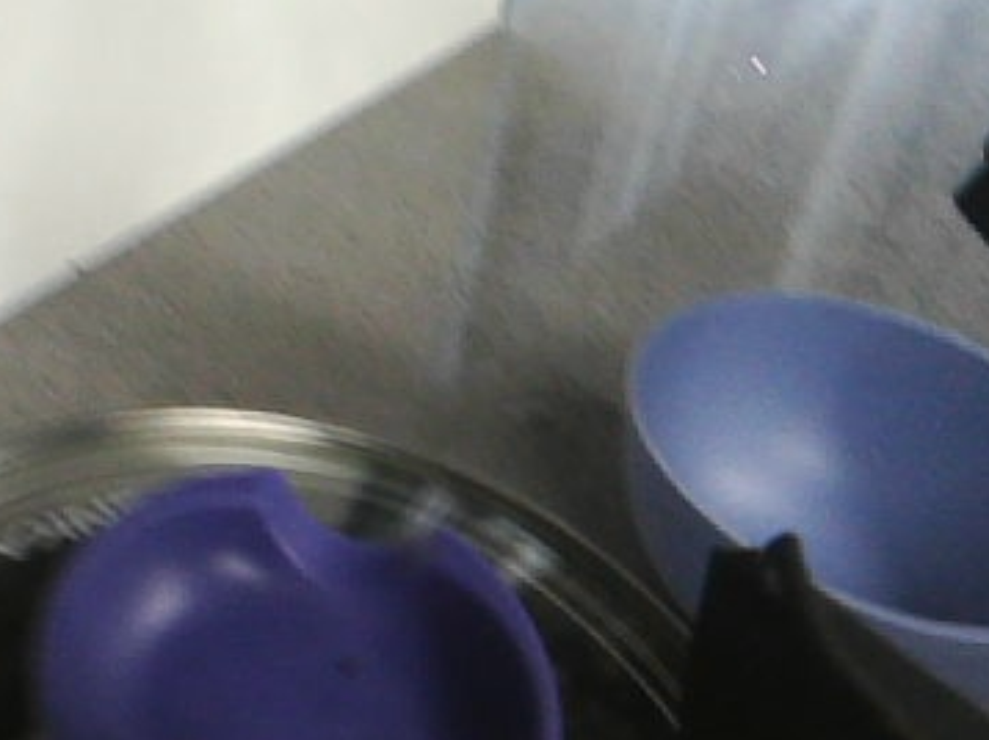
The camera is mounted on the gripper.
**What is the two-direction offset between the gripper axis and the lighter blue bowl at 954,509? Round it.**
22 centimeters to the right / 16 centimeters down

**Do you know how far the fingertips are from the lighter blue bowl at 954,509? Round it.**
about 40 centimeters

